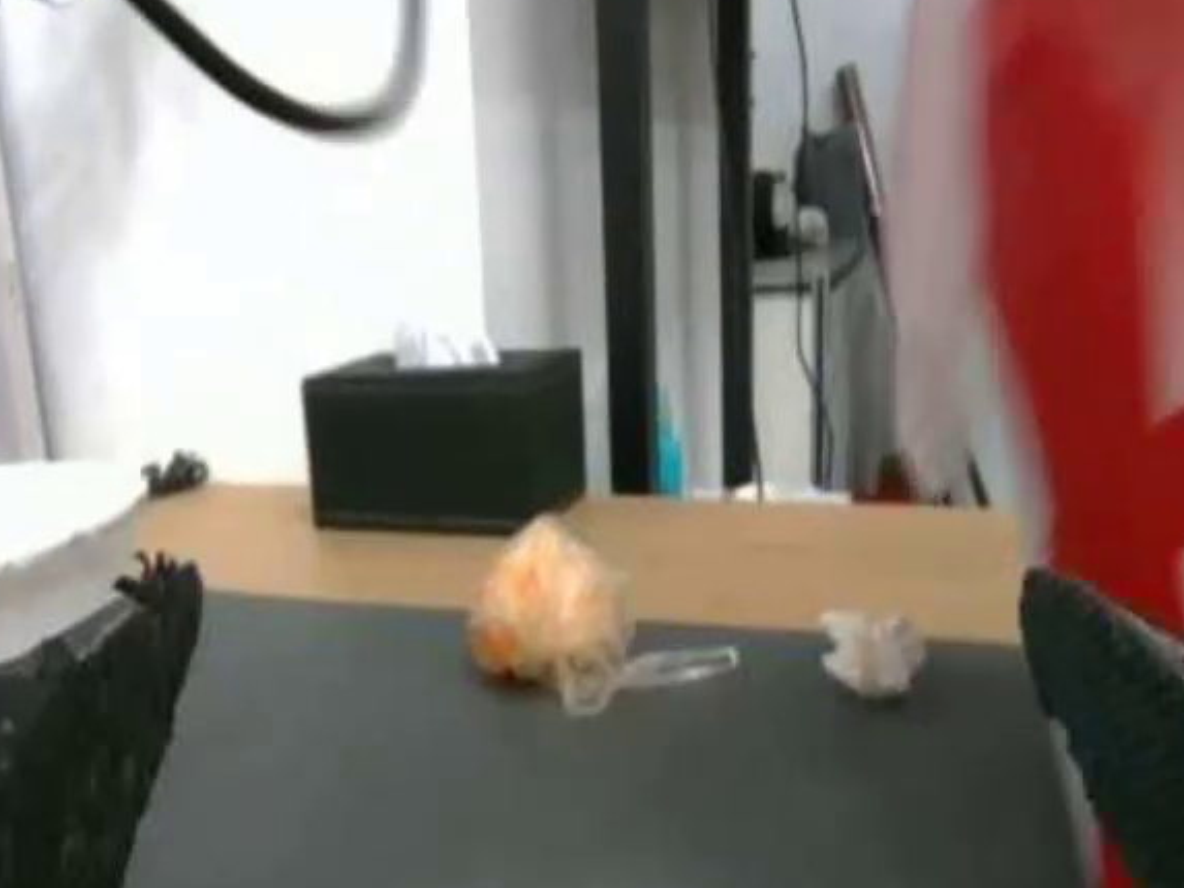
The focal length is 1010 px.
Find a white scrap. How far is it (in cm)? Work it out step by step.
Position in the image: (870, 653)
Opposite edges: (827, 651), (922, 661)
Size in the image = sqrt((922 - 827)^2 + (661 - 651)^2) = 96 px
Actual size ≈ 4.6 cm
Depth = focal length * actual size / size in the image = 1010 * 4.6 / 96 = 48.4 cm
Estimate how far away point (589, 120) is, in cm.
106.3
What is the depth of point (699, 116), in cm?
129.6
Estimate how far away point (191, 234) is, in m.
0.976
